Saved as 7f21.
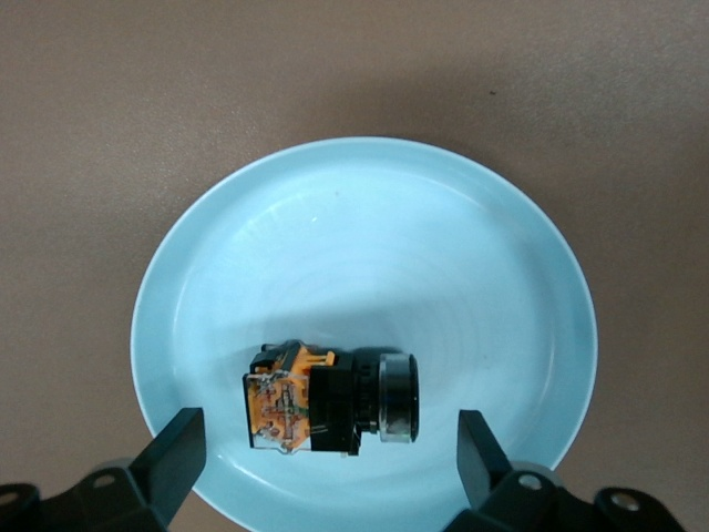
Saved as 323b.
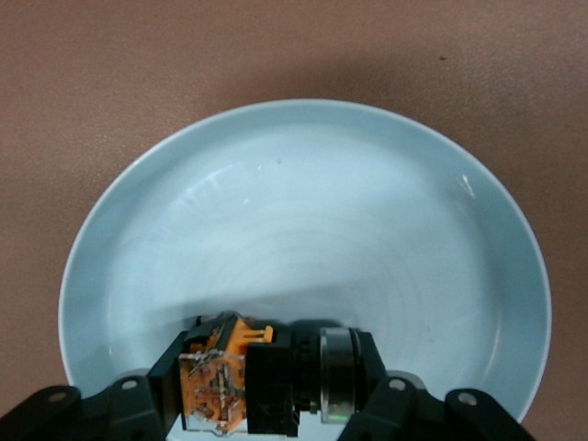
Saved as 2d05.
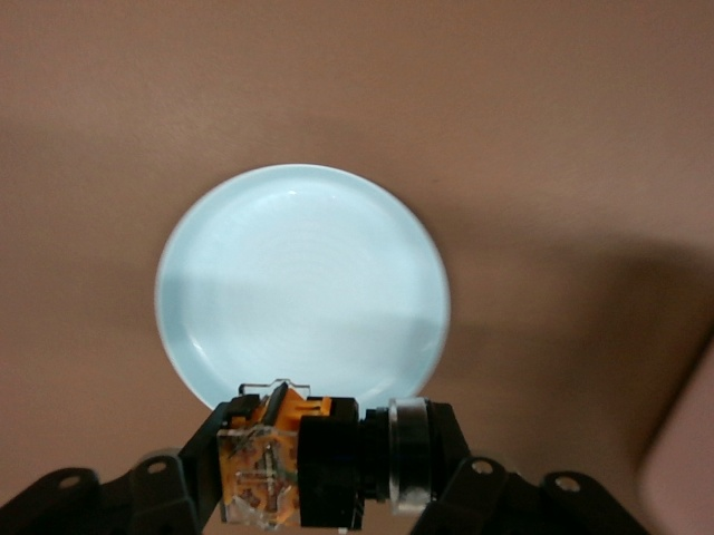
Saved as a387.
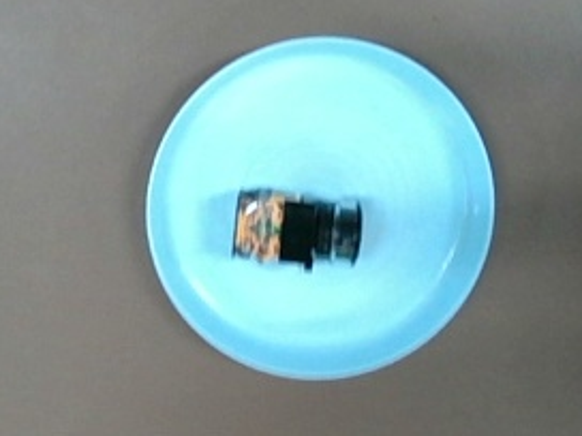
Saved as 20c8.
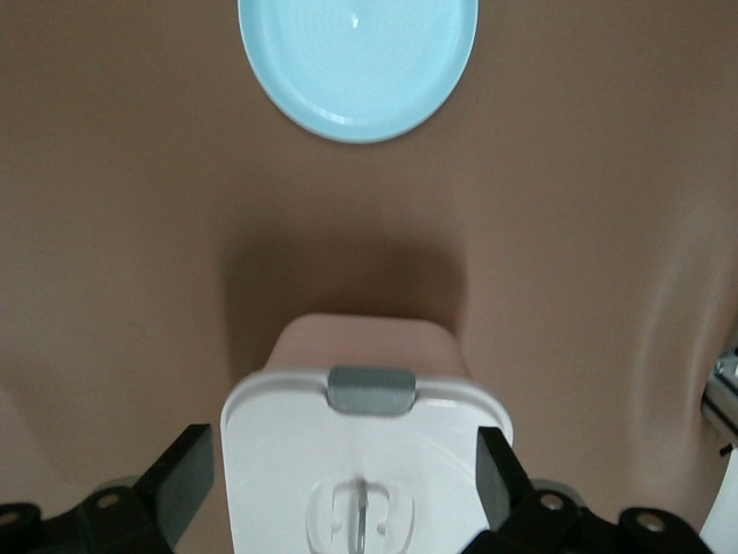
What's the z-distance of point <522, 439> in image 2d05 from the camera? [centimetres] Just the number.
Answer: 32.0
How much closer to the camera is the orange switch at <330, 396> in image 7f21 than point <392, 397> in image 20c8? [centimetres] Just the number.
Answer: 17.0
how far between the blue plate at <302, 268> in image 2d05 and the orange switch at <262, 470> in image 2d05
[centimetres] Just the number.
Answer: 17.3
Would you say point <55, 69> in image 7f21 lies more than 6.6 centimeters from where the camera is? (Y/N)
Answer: Y
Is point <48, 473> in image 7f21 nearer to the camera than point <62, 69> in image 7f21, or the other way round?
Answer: point <62, 69> in image 7f21
